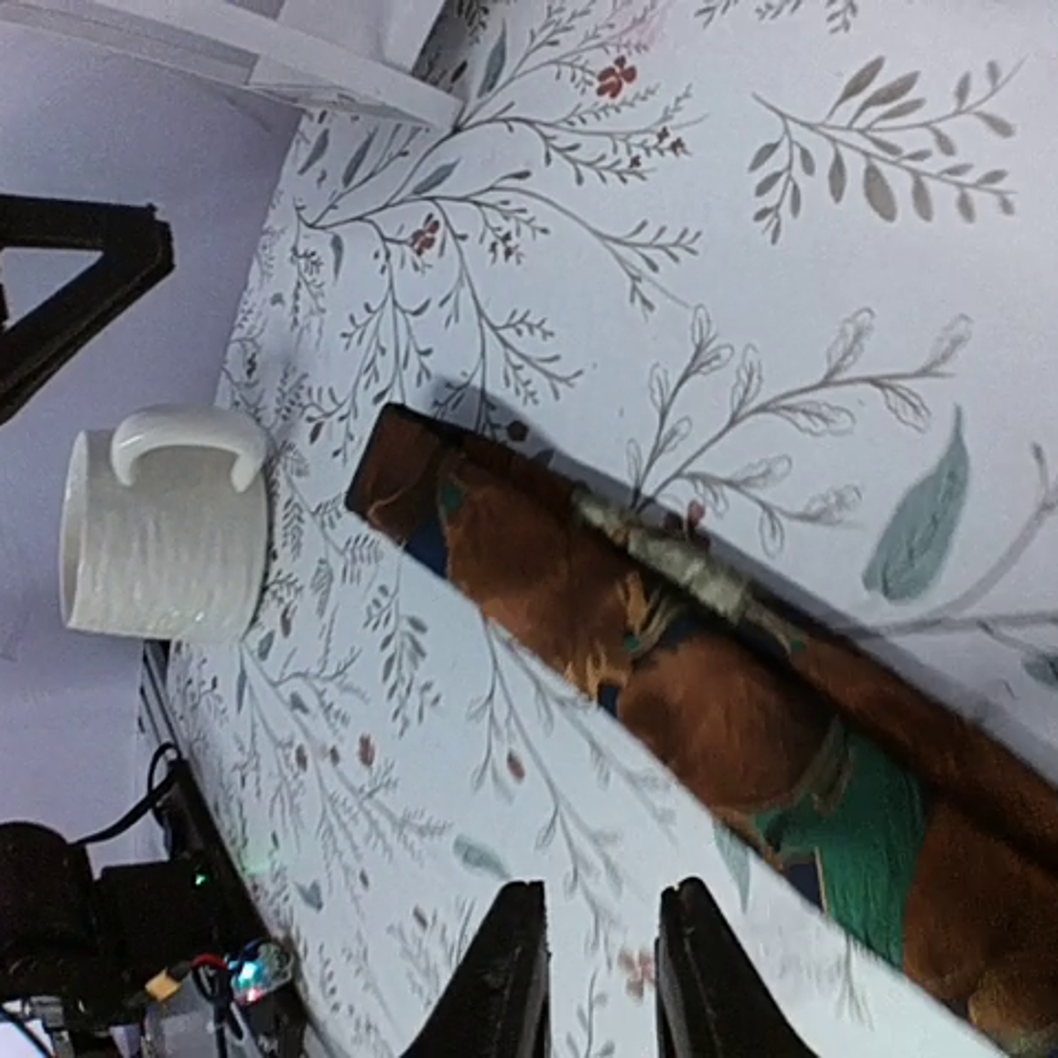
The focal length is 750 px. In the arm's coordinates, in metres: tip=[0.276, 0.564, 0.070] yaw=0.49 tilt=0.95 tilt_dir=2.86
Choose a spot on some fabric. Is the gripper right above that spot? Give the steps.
Fabric: at (957, 865)
Spot straight below the gripper: (768, 844)
Error right in the picture ~ 0.035 m
Error up in the picture ~ 0.000 m
Picture right, in the arm's axes = (cos(yaw), sin(yaw)) = (cos(0.49), sin(0.49)) = (0.882, 0.471)
Picture up, in the arm's axes = (-sin(yaw), cos(yaw)) = (-0.471, 0.882)
Move = error right * picture right + error up * picture up = 0.035 * (0.882, 0.471) + 0.000 * (-0.471, 0.882) = (0.031, 0.016) m
New position = tip + move = (0.276, 0.564) + (0.031, 0.016) = (0.307, 0.580) m
Length of the move = sqrt(0.031**2 + 0.016**2) = 0.035 m
Lined up (within 0.02 m)? 0.035 >= 0.02, so no
